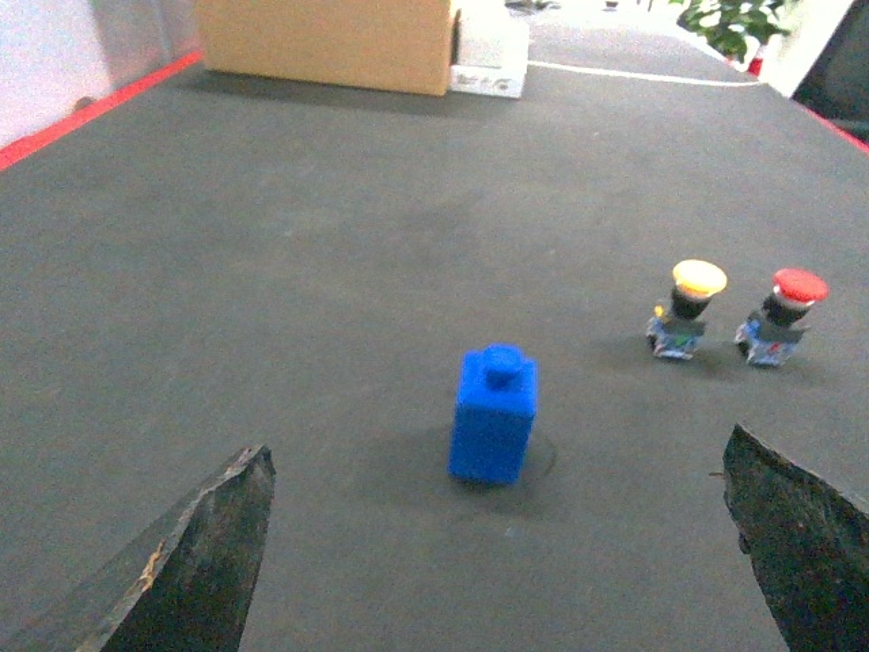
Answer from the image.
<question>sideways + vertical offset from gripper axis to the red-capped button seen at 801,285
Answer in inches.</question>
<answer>Right 11 inches / down 4 inches.</answer>
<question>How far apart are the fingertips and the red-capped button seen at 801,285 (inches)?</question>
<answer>17 inches.</answer>
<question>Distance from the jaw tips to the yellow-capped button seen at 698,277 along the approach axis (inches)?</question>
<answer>12 inches.</answer>
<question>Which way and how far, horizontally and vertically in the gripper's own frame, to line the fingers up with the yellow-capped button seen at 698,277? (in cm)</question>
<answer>Right 19 centimetres / down 10 centimetres.</answer>
